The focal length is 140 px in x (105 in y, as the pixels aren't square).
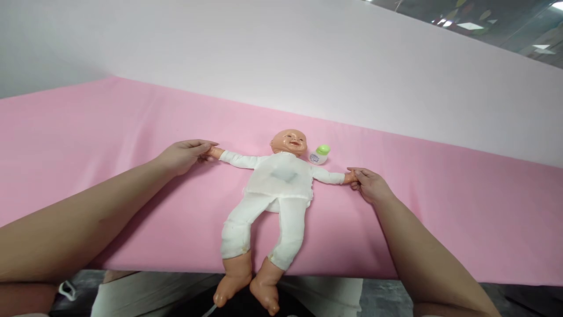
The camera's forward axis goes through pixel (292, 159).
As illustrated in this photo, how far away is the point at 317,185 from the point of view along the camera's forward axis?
0.421 m

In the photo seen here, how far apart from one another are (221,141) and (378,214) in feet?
1.846

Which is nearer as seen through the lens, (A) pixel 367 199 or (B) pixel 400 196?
(A) pixel 367 199

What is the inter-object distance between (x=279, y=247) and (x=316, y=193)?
20.3 cm

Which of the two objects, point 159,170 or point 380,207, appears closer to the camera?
point 159,170

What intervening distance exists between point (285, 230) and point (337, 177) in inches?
9.25

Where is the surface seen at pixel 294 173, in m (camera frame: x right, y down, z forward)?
(0.005, 0.049, 0.352)

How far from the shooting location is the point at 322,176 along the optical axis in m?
0.412

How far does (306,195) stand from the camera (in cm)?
32.7

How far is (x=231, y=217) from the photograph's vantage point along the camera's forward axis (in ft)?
0.862

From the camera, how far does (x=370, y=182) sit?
1.225ft

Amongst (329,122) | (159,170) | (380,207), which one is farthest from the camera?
(329,122)

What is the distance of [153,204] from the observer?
11.78 inches

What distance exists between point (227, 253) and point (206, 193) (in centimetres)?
18.3

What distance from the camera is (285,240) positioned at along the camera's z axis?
0.803 feet

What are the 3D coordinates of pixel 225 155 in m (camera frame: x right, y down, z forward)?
(-0.185, -0.015, 0.380)

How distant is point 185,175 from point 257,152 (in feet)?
0.728

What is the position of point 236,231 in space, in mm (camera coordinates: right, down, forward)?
(-98, 167, 239)

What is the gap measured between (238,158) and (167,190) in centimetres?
18.9

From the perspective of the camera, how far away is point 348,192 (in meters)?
0.430

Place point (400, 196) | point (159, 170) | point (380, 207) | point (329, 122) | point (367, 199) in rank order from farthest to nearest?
point (329, 122), point (400, 196), point (367, 199), point (380, 207), point (159, 170)

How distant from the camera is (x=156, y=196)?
31.3 centimetres
